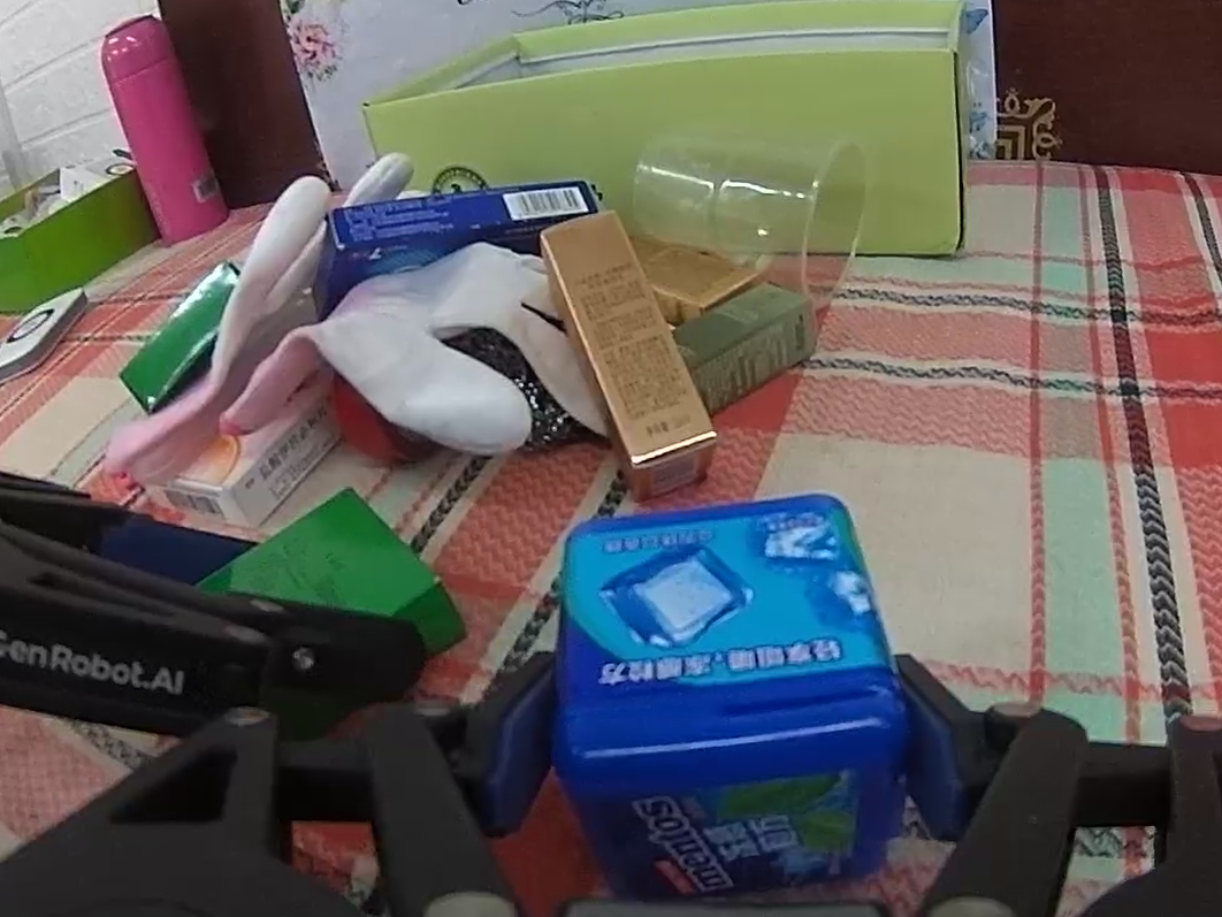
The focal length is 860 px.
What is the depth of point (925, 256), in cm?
34.9
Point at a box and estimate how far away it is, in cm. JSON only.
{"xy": [573, 98], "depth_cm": 33.8}
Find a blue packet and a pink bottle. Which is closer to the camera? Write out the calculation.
Blue packet: pixel (732, 721), depth ≈ 10.9 cm
Pink bottle: pixel (157, 119), depth ≈ 53.6 cm
Depths: 10.9 < 53.6
Answer: blue packet
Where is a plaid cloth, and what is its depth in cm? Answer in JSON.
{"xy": [1212, 446], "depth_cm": 23.3}
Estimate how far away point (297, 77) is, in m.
0.544
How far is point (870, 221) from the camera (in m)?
0.340
